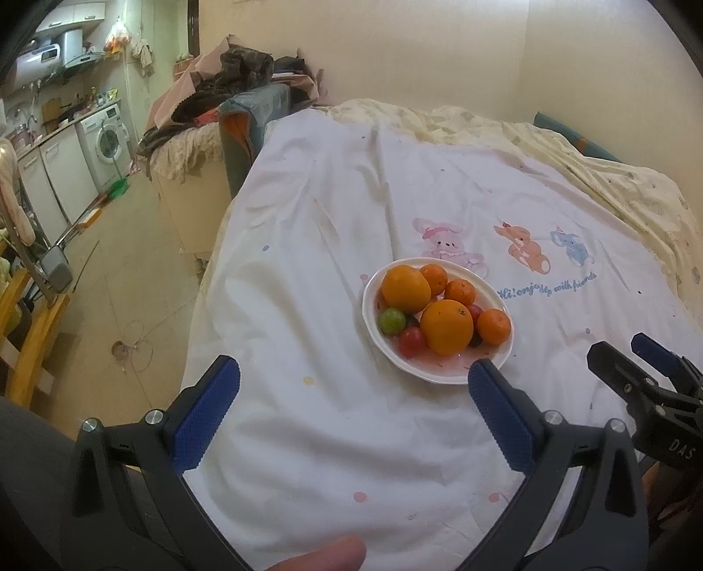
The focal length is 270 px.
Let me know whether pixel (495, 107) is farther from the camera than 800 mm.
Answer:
yep
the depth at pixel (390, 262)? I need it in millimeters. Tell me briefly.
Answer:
In this image, the depth of pixel (390, 262) is roughly 388 mm.
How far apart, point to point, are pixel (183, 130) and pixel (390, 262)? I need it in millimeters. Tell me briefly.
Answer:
The direct distance between pixel (183, 130) and pixel (390, 262) works out to 719 mm.
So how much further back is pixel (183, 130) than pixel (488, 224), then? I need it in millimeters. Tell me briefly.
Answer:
The additional distance from the camera to pixel (183, 130), beyond pixel (488, 224), is 108 mm.
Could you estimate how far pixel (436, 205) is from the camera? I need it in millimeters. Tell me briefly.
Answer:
The camera sees pixel (436, 205) at a depth of 511 mm.
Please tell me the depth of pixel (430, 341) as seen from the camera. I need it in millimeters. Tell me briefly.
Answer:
Pixel (430, 341) is at a depth of 285 mm.
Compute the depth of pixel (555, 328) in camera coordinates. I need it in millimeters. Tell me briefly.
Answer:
The camera sees pixel (555, 328) at a depth of 322 mm.
